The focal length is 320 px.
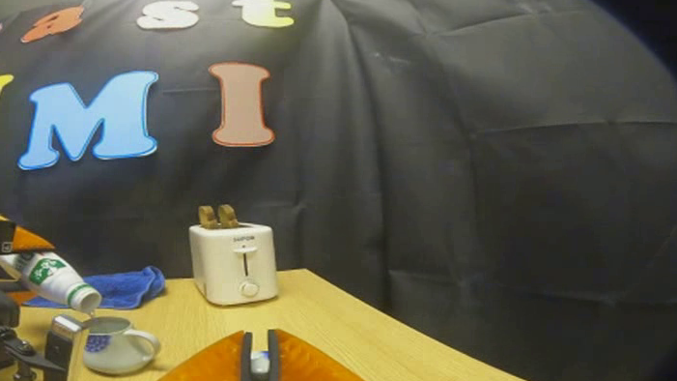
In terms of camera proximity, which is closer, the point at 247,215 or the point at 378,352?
the point at 378,352

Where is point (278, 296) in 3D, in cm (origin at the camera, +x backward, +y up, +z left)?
(-52.8, -22.1, 10.3)

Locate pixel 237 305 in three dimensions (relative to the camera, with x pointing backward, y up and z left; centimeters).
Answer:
(-47.6, -22.6, 16.7)

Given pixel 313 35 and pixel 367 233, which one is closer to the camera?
pixel 367 233

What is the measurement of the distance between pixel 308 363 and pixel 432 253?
1.796 ft

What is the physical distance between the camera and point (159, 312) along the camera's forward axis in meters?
0.408

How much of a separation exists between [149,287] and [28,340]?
0.282 meters

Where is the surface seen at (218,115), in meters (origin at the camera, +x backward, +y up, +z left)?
(-0.710, 0.221, 0.288)

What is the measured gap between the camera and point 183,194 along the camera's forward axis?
647 mm

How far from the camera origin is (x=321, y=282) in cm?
62.3

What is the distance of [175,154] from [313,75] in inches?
18.85

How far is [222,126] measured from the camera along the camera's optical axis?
70.9 centimetres

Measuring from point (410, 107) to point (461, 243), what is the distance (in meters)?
0.348

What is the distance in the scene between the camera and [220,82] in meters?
0.732

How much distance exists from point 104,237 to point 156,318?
0.326 m

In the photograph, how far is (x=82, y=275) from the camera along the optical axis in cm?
51.3

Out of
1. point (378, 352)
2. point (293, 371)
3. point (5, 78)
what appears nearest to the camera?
point (293, 371)

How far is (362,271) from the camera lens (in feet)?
2.299

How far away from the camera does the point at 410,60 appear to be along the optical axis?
697 millimetres

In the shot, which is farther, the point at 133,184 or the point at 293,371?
the point at 133,184

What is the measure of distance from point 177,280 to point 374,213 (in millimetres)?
495

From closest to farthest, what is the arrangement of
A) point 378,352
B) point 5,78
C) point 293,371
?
point 293,371 < point 378,352 < point 5,78

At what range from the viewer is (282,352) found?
4.23 inches
